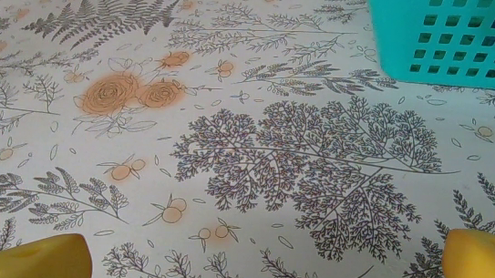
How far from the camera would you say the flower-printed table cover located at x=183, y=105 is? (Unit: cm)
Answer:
25
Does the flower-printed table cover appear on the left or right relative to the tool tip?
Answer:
left
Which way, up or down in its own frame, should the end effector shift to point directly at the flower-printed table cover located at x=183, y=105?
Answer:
down
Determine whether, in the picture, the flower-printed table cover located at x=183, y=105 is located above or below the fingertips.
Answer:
above
